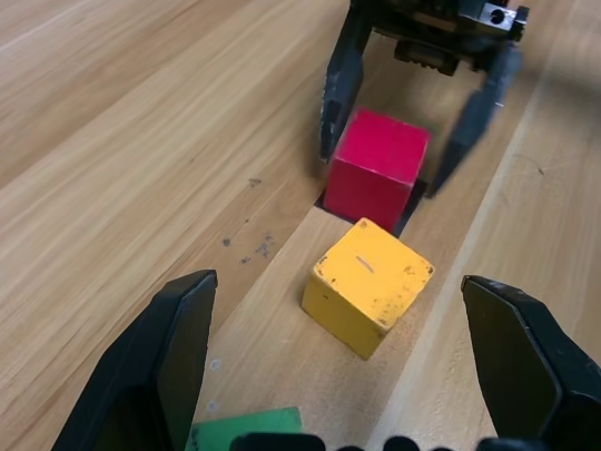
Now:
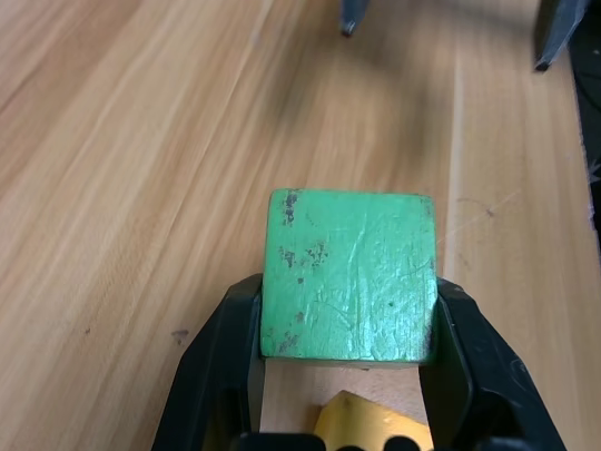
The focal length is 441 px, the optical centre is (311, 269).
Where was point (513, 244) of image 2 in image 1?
[555, 199]
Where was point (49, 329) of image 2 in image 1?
[166, 153]
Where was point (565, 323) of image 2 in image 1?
[585, 268]
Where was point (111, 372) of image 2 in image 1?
[199, 190]
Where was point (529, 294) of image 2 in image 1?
[557, 238]
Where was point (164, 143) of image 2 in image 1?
[282, 61]
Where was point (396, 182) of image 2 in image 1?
hidden
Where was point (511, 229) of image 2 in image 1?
[557, 188]
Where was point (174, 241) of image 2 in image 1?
[269, 124]
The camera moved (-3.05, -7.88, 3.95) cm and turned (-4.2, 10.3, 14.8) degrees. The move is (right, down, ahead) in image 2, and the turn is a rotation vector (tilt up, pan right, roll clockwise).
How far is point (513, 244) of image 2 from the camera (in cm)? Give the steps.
Match in image 1: (555, 199)
Lens distortion: small
Corrected for the turn = (555, 199) rotated by (4.2, -10.3, -14.8) degrees = (436, 125)
Disparity in y = 125 - 244 = -119 px
Pixels from centre = 125 - 269 = -144 px
Depth = (focal length * move down - pixels from centre * move ahead) / disparity = (441 * (-7.88) - (-144) * 3.95) / (-119) = (-3475.08 - (-568.8)) / (-119) = -2906.28 / (-119) = 24.4 cm
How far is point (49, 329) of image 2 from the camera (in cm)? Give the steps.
Match in image 1: (166, 153)
Lens distortion: small
Corrected for the turn = (166, 153) rotated by (4.2, -10.3, -14.8) degrees = (35, 163)
Disparity in y = 163 - 329 = -166 px
Pixels from centre = 163 - 269 = -106 px
Depth = (focal length * move down - pixels from centre * move ahead) / disparity = (441 * (-7.88) - (-106) * 3.95) / (-166) = (-3475.08 - (-418.7)) / (-166) = -3056.38 / (-166) = 18.4 cm
